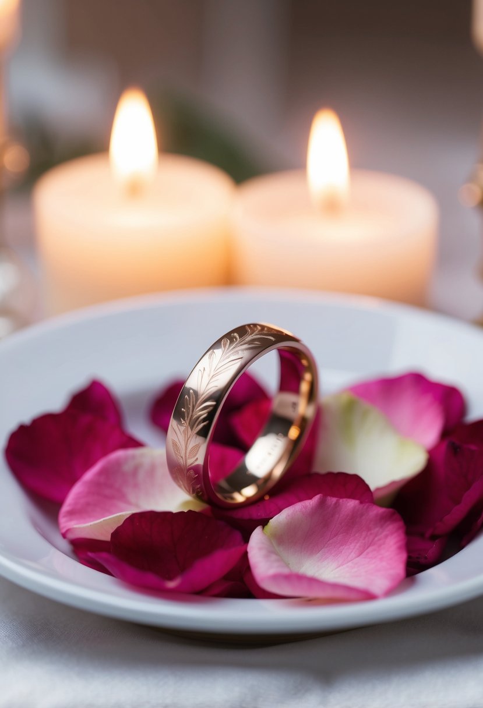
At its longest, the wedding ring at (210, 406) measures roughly 2.1 cm.
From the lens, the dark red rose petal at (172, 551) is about 14.3 cm away.
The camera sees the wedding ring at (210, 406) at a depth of 14.7 cm.
